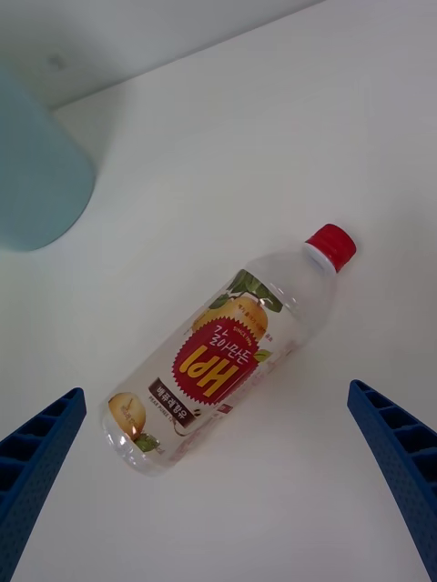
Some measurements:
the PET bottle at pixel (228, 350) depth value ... 8.9 inches
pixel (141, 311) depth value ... 12.9 inches
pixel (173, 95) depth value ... 16.1 inches
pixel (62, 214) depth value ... 14.8 inches
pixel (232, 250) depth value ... 12.5 inches
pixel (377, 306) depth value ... 10.4 inches
